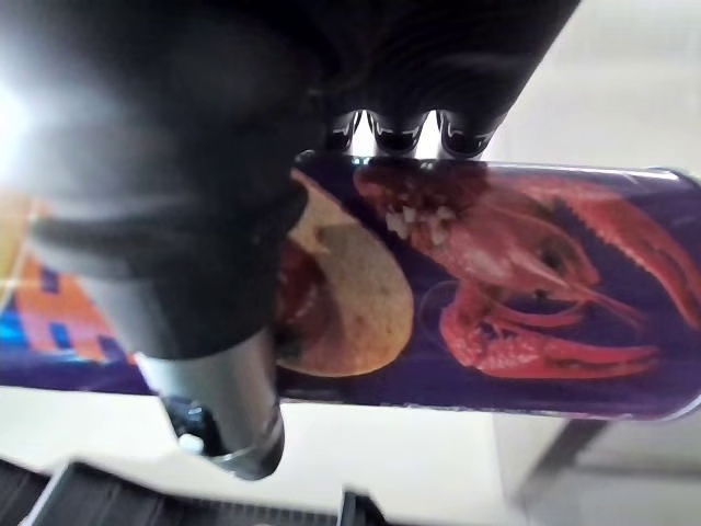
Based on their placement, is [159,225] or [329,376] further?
[329,376]

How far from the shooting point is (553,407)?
88mm

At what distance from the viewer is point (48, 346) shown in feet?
0.267

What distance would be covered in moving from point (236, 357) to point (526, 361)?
71 mm

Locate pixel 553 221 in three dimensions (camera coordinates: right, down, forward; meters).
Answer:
(0.052, -0.013, 0.081)

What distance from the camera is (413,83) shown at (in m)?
0.061

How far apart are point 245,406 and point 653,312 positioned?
0.100 meters

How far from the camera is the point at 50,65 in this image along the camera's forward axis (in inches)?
1.38

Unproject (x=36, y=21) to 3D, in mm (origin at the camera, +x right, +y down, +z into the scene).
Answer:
(-31, -26, 33)

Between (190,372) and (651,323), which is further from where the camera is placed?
(651,323)

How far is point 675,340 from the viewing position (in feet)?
0.271

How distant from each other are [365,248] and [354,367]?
0.101 feet

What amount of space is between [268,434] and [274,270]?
0.131ft

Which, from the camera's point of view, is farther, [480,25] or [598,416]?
[598,416]

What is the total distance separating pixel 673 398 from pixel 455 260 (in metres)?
0.070

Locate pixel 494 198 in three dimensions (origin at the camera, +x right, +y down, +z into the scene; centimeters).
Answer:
(3.8, -1.9, 8.2)

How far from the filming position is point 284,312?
3.24 inches

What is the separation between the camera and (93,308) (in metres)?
0.078

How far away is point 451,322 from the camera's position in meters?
0.083

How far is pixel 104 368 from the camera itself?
8.4 cm

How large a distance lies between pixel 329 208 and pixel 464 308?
0.138ft
